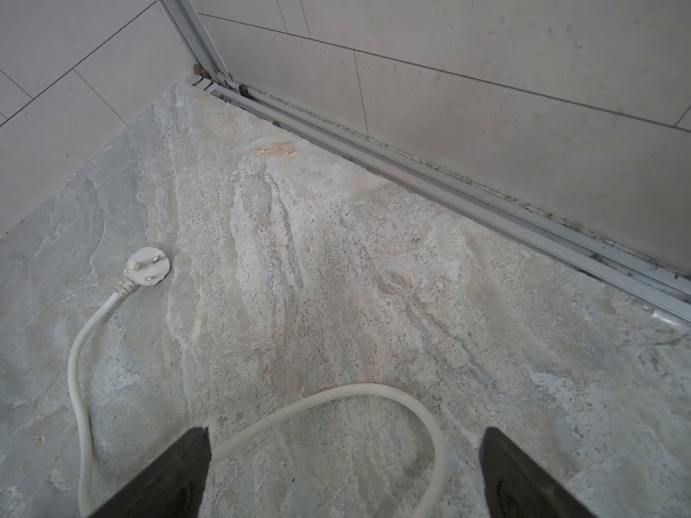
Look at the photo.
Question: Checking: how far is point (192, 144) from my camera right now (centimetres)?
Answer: 35.9 cm.

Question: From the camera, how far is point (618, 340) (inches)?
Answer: 6.4 in.

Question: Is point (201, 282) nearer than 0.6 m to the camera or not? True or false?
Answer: True.

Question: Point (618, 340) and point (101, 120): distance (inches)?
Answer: 24.1 in.

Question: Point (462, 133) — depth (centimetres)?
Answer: 26.2 cm.

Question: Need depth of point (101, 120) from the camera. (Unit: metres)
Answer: 0.423 m.

